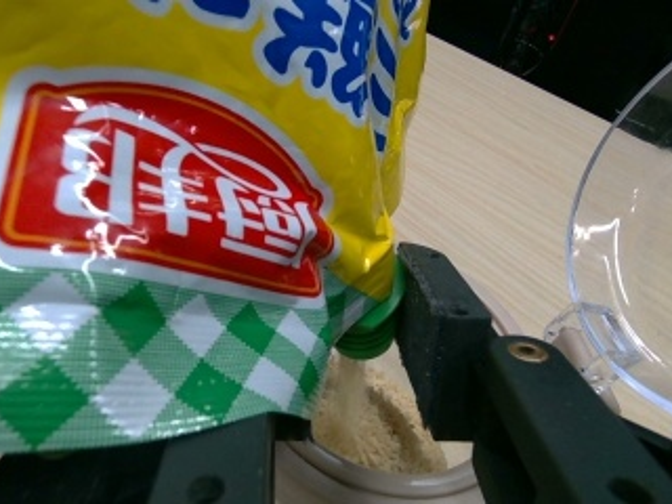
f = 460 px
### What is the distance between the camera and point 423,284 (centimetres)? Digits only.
8.8

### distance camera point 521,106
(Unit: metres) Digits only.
0.478

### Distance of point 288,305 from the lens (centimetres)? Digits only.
6.7

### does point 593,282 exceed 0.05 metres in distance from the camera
yes

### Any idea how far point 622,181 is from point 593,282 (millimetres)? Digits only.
21

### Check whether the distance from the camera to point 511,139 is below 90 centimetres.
yes

